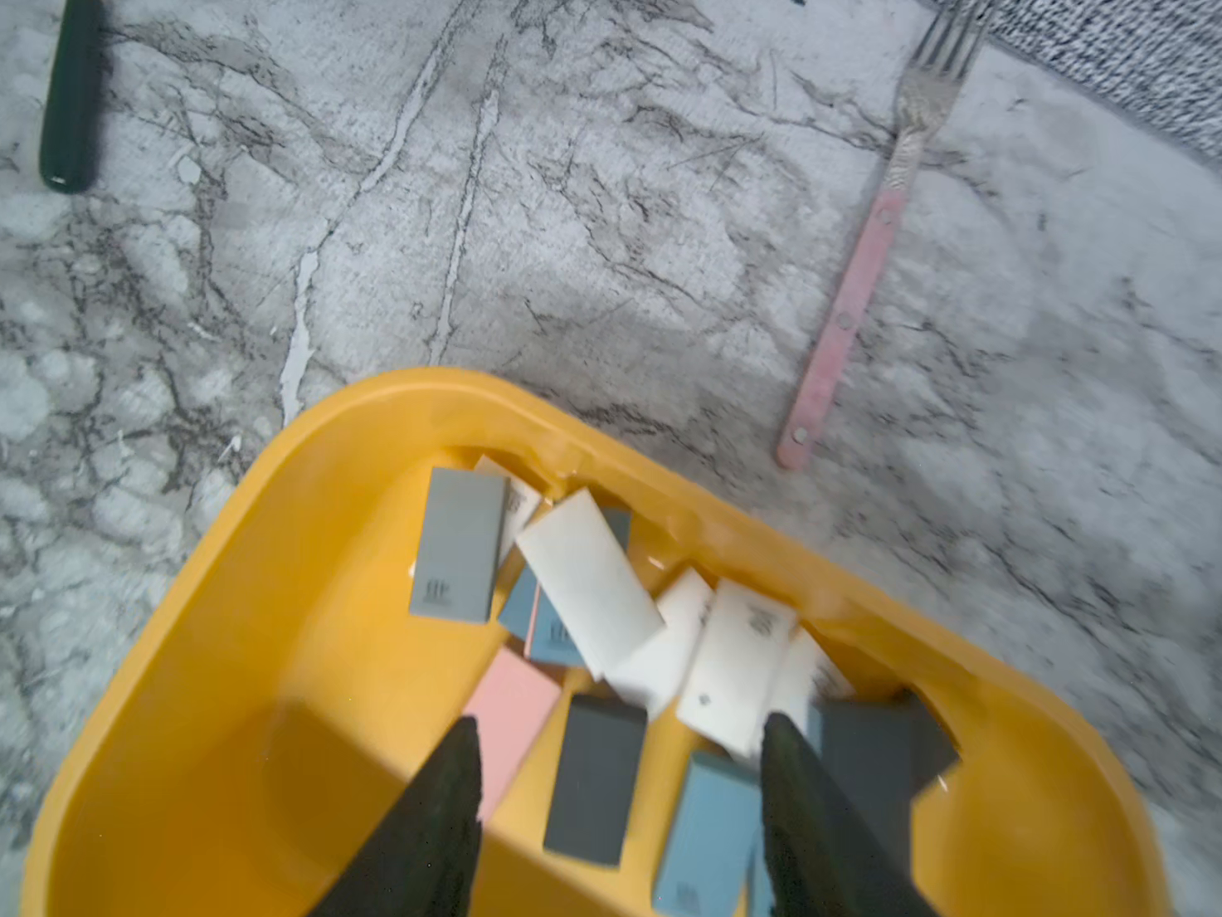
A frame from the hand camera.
- Tell me the width of the dark grey eraser seen at (595, 781) in the real world. [cm] Leave out the unit.
= 2.4
- Where along the depth axis is the storage box seen at (176, 770), counting from the camera in cm? Leave out the unit.
= 15.0
- If you stretched a string from the storage box seen at (176, 770) straight to the dark grey eraser seen at (595, 781), how long would it be in cm? Leave out the unit.
= 11.4
- what depth is the dark grey eraser seen at (595, 781) at
[cm] Leave out the unit.
= 17.2
